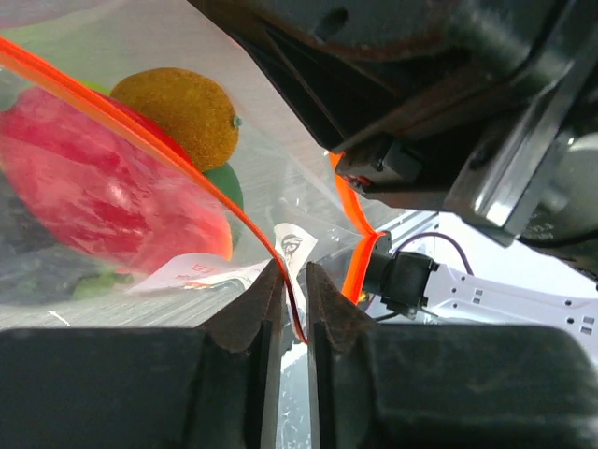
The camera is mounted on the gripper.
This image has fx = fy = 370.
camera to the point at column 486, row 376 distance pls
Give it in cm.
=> 3.2 centimeters
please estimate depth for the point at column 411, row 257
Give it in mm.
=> 509 millimeters
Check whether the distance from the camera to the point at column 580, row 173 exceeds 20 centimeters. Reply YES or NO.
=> NO
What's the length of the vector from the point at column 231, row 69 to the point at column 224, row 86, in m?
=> 0.020 meters
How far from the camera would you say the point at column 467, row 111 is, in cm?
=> 6.6 centimeters
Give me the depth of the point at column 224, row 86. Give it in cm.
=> 37.8 centimeters
